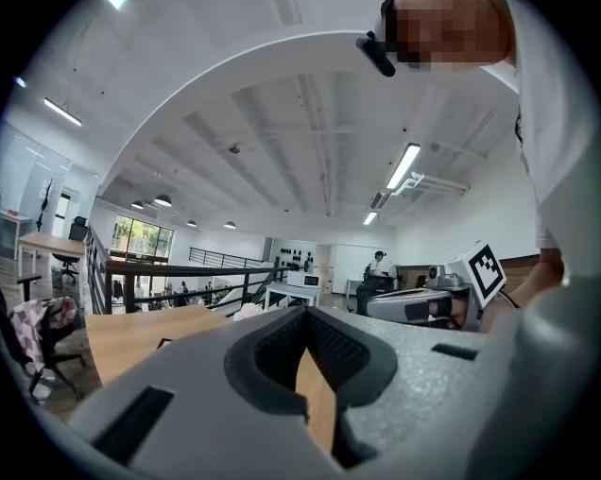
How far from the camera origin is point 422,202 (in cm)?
342.1

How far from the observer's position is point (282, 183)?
4.58 m

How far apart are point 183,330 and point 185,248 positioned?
7556 millimetres

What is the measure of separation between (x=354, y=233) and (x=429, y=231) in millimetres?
2980

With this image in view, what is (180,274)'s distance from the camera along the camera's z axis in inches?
36.53

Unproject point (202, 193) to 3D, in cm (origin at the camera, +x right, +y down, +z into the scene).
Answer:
(-426.1, -202.9, 535.4)

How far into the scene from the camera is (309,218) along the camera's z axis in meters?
6.29

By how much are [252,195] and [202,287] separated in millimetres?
6651

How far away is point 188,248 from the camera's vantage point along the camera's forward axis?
618.2cm

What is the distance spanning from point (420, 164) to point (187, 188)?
7464 millimetres

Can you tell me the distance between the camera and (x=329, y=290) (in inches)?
234.02

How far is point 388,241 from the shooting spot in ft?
18.44

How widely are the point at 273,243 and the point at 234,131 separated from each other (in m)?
4.65

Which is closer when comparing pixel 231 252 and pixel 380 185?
pixel 380 185

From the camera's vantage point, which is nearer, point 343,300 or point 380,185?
point 380,185

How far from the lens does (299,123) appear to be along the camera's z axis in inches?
85.38

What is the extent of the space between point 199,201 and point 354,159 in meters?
6.72

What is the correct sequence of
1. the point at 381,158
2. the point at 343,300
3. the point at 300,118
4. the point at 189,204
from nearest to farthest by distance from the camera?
the point at 300,118 → the point at 381,158 → the point at 343,300 → the point at 189,204

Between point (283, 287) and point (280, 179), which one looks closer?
point (283, 287)

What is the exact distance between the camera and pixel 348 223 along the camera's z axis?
19.861 ft

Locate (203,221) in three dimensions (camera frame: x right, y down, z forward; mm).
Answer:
(-4900, -923, 6405)

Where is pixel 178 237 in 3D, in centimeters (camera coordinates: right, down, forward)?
(-603.3, -9.9, 580.1)

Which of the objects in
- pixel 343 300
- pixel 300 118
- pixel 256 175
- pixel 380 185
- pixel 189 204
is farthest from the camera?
pixel 189 204
